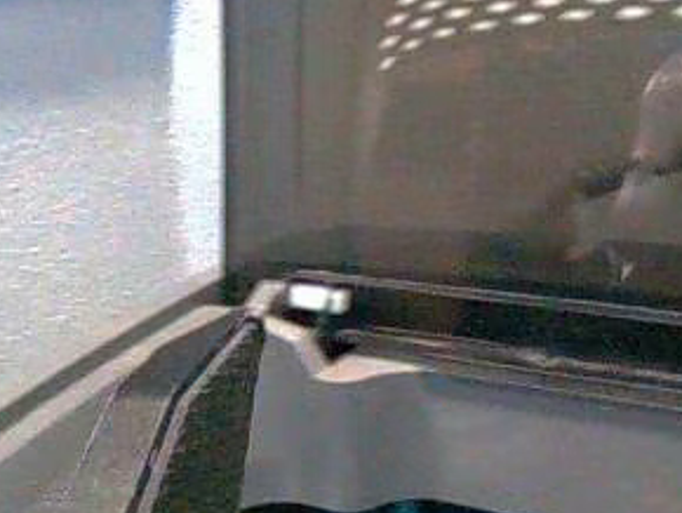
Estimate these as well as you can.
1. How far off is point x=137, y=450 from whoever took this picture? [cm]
Estimated at 8.6 cm.
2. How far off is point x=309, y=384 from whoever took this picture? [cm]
Maybe 43.4 cm.
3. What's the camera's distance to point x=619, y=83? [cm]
It's 38.0 cm away.
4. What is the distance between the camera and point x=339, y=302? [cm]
Looks like 44.6 cm.
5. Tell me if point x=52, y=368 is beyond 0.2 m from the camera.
yep
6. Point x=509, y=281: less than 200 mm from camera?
nope
